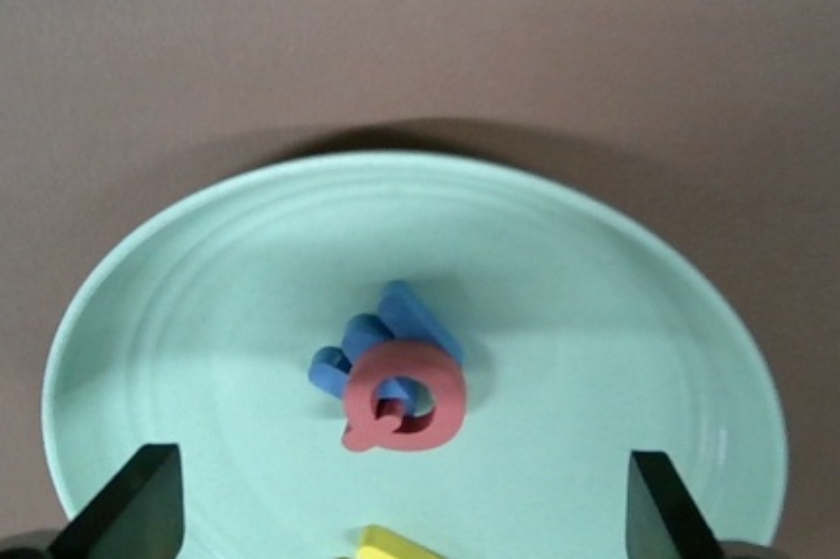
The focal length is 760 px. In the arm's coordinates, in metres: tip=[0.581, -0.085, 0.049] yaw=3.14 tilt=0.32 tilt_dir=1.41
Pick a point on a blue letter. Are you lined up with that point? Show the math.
Blue letter: pixel (381, 335)
Spot straight below the gripper: (421, 387)
Offset right in the image ≈ -0.011 m
Offset up in the image ≈ 0.010 m
Image right, in the arm's axes = (cos(yaw), sin(yaw)) = (cos(3.14), sin(3.14)) = (-1.000, 0.002)
Image up, in the arm's axes = (-sin(yaw), cos(yaw)) = (-0.002, -1.000)
Move = offset right × image right + offset up × image up = -0.011 × (-1.000, 0.002) + 0.010 × (-0.002, -1.000) = (0.011, -0.010) m
Goal = tip + move = (0.581, -0.085) + (0.011, -0.010) = (0.592, -0.095) m
Length of the move = √(0.011² + (-0.010)²) = 0.015 m
Lined up (within 0.02 m)? 0.015 < 0.02, so yes
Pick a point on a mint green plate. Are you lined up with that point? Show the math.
Mint green plate: pixel (585, 371)
Spot straight below the gripper: (421, 387)
Offset right in the image ≈ 0.045 m
Offset up in the image ≈ -0.006 m, ignoring height (the point only appears above the landing spot because of the viewpoint)
Image right, in the arm's axes = (cos(yaw), sin(yaw)) = (cos(3.14), sin(3.14)) = (-1.000, 0.002)
Image up, in the arm's axes = (-sin(yaw), cos(yaw)) = (-0.002, -1.000)
Move = offset right × image right + offset up × image up = 0.045 × (-1.000, 0.002) + (-0.006) × (-0.002, -1.000) = (-0.045, 0.006) m
Goal = tip + move = (0.581, -0.085) + (-0.045, 0.006) = (0.536, -0.079) m
Length of the move = √((-0.045)² + 0.006²) = 0.045 m
Lined up (within 0.02 m)? 0.045 ≥ 0.02, so no
